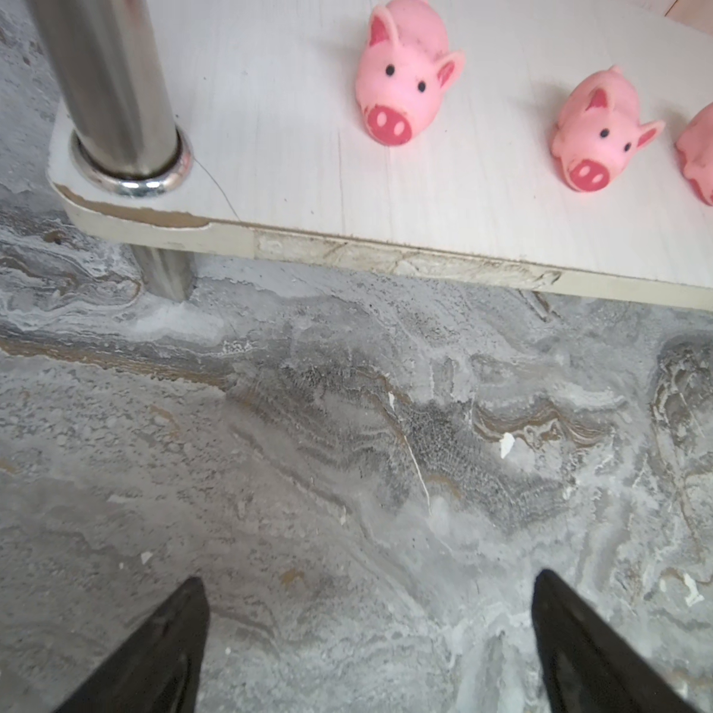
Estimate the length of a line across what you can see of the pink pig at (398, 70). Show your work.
Real size ~ 3.1 cm
Edge pixels: (360, 61), (451, 84)
Size in pixels = sqrt((451 - 360)**2 + (84 - 61)**2) = 94 px
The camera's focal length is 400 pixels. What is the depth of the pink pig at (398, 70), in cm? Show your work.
Depth = focal length * real size / size in pixels = 400 * 3.1 / 94 = 13.2 cm
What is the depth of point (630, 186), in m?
0.18
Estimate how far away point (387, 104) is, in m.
0.13
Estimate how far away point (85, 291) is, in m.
0.16
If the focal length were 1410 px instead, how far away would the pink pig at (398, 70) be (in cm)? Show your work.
Depth = focal length * real size / size in pixels = 1410 * 3.1 / 94 = 46.5 cm
